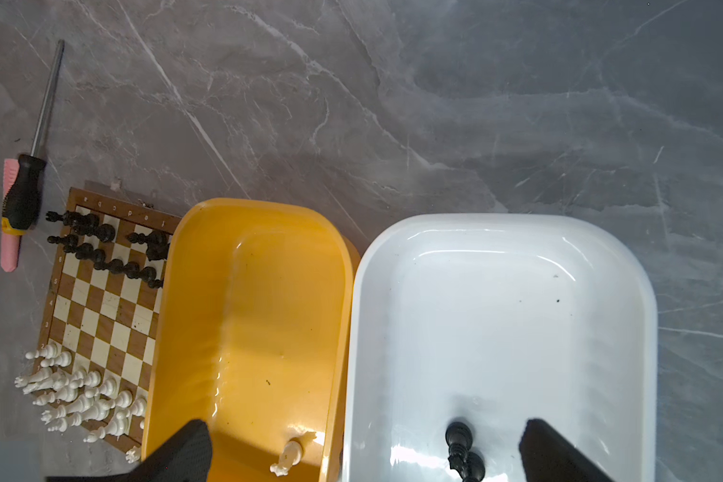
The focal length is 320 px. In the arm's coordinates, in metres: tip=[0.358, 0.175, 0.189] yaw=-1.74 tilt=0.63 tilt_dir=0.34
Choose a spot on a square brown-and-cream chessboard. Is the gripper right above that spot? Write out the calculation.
Square brown-and-cream chessboard: pixel (112, 322)
Spot straight below the gripper: (432, 335)
Offset right in the picture: about -0.344 m
Offset up in the picture: about -0.004 m
Picture right, in the arm's axes = (cos(yaw), sin(yaw)) = (cos(-1.74), sin(-1.74)) = (-0.168, -0.986)
Picture up, in the arm's axes = (-sin(yaw), cos(yaw)) = (0.986, -0.168)
Move = offset right * picture right + offset up * picture up = -0.344 * (-0.168, -0.986) + (-0.004) * (0.986, -0.168) = (0.054, 0.340) m
Goal = tip + move = (0.358, 0.175) + (0.054, 0.340) = (0.412, 0.515) m
Distance to move = sqrt(0.054^2 + 0.340^2) = 0.344 m
Lined up (within 0.02 m)? 0.344 >= 0.02, so no
